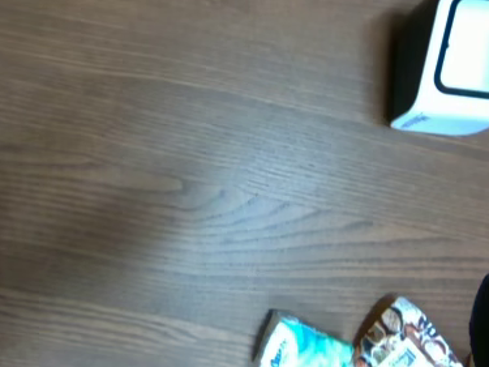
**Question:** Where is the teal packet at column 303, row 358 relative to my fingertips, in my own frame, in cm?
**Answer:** 8.2 to the right, 24.6 down and 17.6 forward

